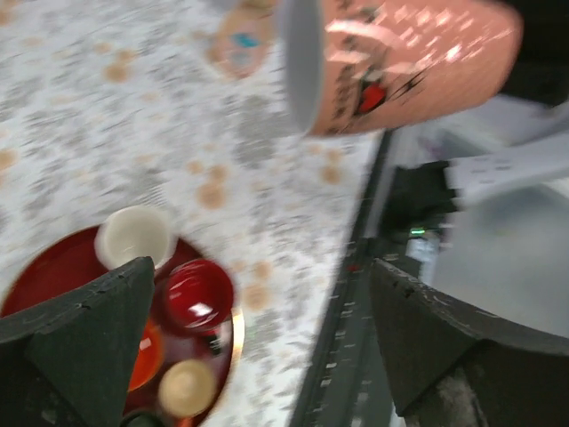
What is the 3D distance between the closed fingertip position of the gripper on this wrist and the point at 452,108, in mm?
112

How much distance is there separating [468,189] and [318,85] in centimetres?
47.1

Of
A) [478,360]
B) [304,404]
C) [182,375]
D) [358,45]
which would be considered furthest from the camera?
[304,404]

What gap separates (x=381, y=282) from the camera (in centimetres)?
13.3

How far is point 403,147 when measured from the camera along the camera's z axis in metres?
0.78

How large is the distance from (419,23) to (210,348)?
479 millimetres

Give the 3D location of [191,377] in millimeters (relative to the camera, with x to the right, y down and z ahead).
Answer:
(-114, 199, 455)

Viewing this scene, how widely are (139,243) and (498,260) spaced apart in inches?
25.97

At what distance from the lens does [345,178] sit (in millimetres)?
705

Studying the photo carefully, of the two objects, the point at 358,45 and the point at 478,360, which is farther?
the point at 358,45

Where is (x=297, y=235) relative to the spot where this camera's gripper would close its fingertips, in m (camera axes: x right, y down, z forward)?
(0.031, 0.016, 0.485)

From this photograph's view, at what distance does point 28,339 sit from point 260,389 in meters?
0.51

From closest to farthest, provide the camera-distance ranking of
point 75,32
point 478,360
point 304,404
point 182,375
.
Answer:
1. point 478,360
2. point 182,375
3. point 304,404
4. point 75,32

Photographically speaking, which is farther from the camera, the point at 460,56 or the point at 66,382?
the point at 460,56

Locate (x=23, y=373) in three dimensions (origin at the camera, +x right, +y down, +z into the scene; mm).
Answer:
(-49, 30, 67)

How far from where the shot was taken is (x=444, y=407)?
3.41 inches

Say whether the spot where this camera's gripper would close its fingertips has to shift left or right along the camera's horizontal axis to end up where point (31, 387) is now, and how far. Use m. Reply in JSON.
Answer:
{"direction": "left", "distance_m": 0.038}

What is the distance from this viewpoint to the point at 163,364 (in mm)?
487

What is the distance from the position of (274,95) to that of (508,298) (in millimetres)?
577

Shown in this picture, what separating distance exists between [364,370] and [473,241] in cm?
34.2

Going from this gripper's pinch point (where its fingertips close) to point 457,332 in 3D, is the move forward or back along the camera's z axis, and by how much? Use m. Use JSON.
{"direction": "back", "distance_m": 0.067}

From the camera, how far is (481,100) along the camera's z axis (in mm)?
177

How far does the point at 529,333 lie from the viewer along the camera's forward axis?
0.08 m

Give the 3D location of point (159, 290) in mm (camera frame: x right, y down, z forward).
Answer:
(-169, 104, 504)

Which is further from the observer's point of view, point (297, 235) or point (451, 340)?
point (297, 235)

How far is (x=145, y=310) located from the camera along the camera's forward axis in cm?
13.9

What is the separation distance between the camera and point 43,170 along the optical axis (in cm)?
53.3
